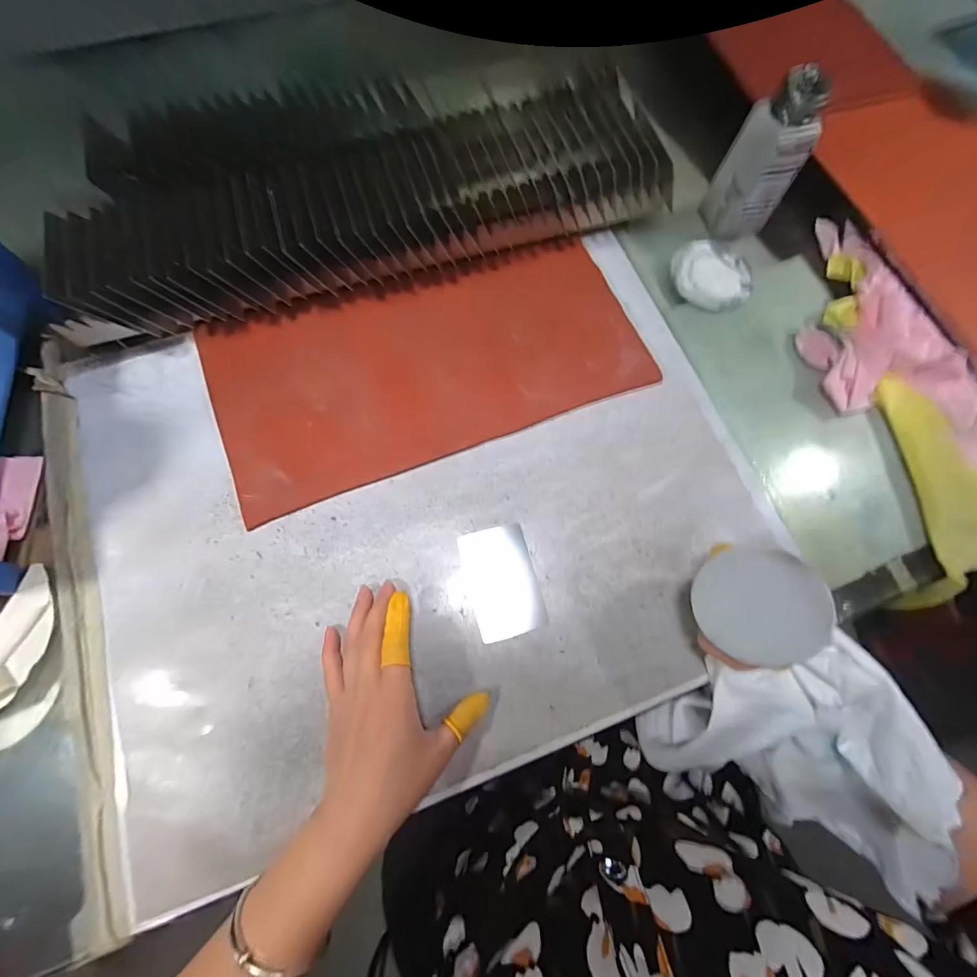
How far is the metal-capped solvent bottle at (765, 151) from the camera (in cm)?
41.1
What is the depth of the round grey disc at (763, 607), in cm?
28.0
